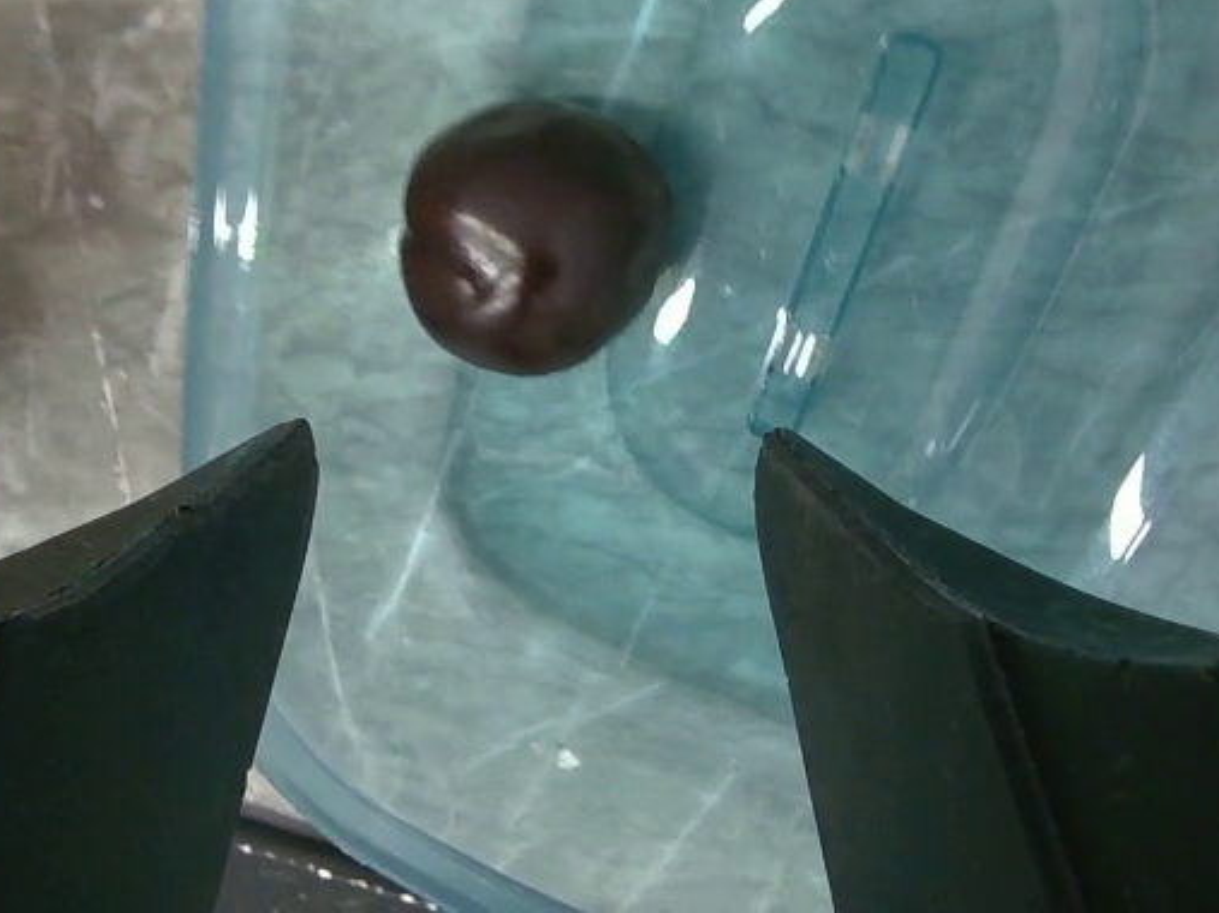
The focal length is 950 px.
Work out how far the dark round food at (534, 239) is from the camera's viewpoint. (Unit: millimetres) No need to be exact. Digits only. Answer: 200
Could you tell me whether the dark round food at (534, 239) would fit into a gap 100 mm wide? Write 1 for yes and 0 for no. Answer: 1
